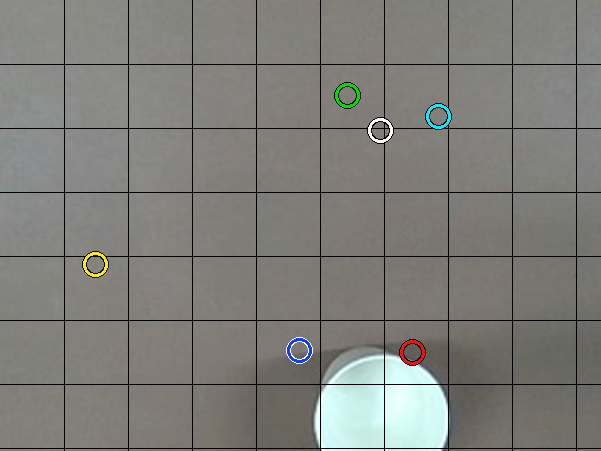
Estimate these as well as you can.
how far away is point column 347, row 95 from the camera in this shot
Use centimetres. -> around 58.3 cm
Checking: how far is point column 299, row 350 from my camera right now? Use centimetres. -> around 59.0 cm
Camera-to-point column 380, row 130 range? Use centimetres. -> around 58.5 cm
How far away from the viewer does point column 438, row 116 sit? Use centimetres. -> around 58.7 cm
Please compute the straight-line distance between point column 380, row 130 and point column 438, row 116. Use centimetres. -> around 3.9 cm
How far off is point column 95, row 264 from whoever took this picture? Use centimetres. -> around 58.1 cm
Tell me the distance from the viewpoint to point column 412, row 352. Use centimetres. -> around 59.4 cm
